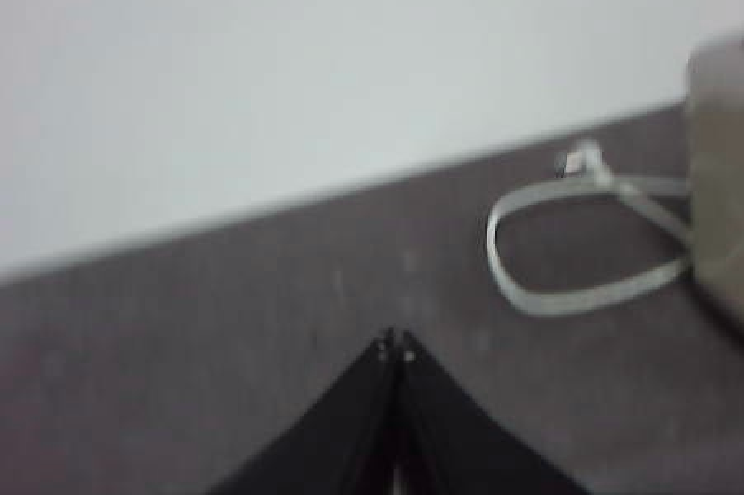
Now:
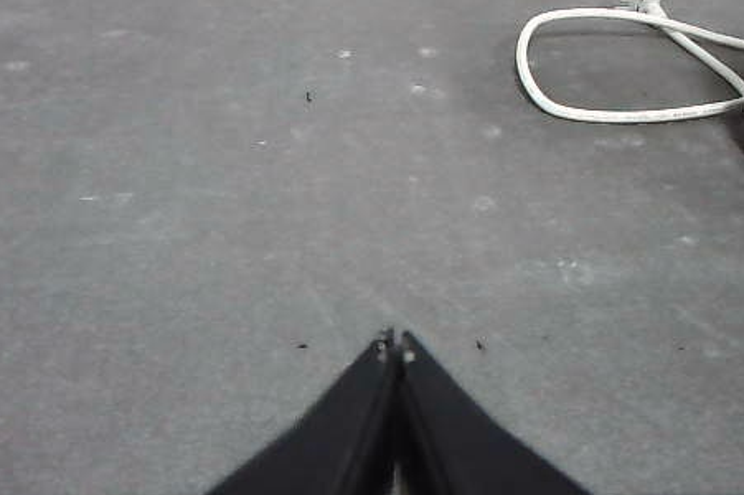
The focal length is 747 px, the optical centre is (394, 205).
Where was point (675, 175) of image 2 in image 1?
[649, 353]
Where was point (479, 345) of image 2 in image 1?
out of view
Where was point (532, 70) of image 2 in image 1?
[504, 262]
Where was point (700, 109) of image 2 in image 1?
[657, 275]
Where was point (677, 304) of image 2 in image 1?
out of view
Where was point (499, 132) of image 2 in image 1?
[487, 340]
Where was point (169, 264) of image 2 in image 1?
out of view
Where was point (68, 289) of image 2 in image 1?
out of view
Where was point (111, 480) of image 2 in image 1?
out of view
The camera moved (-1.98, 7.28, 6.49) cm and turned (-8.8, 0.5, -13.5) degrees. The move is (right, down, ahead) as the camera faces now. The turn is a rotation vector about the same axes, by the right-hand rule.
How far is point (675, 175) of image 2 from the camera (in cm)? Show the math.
In image 1: (649, 353)
Lens distortion: small
Without the rotation = (649, 353) rotated by (8.8, -0.5, 13.5) degrees = (609, 290)
Disparity in y = 290 - 175 = 115 px
Pixels from centre = 290 - 205 = 85 px
Depth = (focal length * move down - pixels from centre * move ahead) / disparity = (747 * 7.28 - 85 * 6.49) / 115 = (5438.16 - 551.65) / 115 = 4886.51 / 115 = 42.5 cm
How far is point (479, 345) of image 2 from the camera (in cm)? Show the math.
In image 1: out of view, so can't triangulate
Depth by eye: about 31.0 cm
